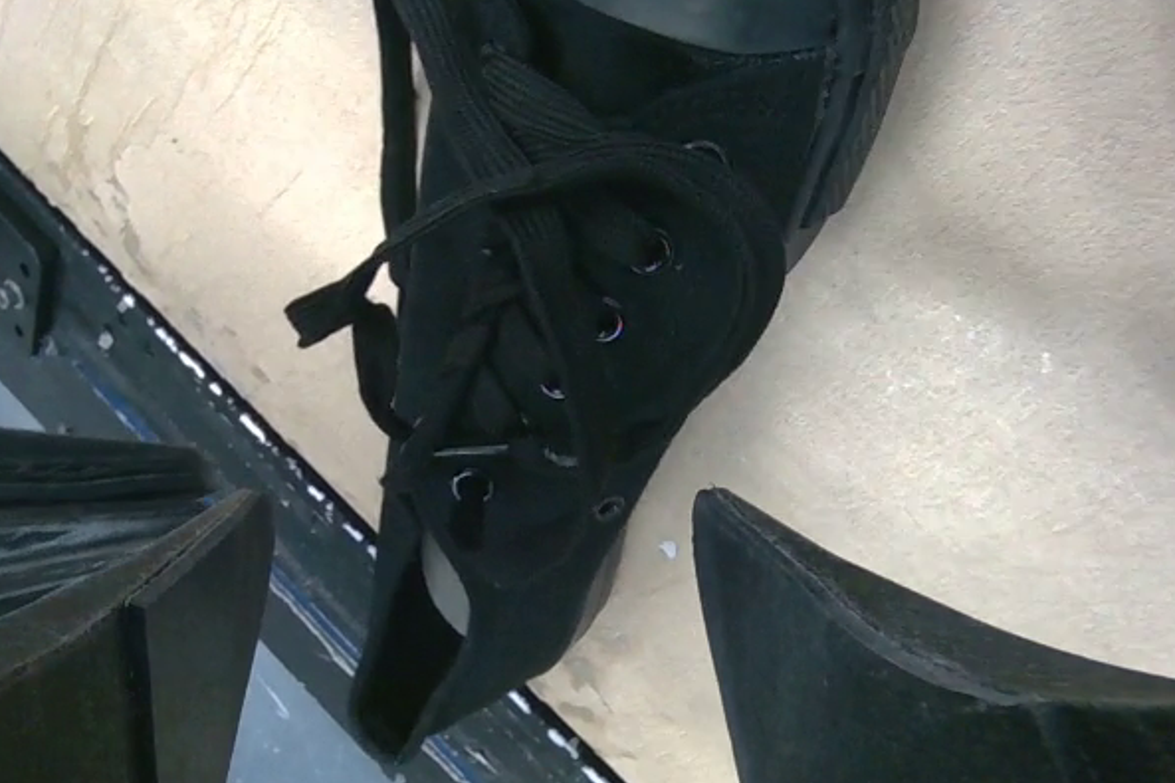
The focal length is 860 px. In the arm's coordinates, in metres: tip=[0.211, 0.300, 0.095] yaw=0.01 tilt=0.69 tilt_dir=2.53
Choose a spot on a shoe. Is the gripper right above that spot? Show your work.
Shoe: at (633, 159)
Spot straight below the gripper: (574, 424)
Offset right in the picture: about 0.008 m
Offset up in the picture: about 0.054 m
Picture right, in the arm's axes = (cos(yaw), sin(yaw)) = (cos(0.01), sin(0.01)) = (1.000, 0.010)
Picture up, in the arm's axes = (-sin(yaw), cos(yaw)) = (-0.010, 1.000)
Move = offset right * picture right + offset up * picture up = 0.008 * (1.000, 0.010) + 0.054 * (-0.010, 1.000) = (0.007, 0.054) m
New position = tip + move = (0.211, 0.300) + (0.007, 0.054) = (0.218, 0.354) m
Distance to move = sqrt(0.007^2 + 0.054^2) = 0.054 m
Lined up (within 0.02 m)? 0.054 >= 0.02, so no
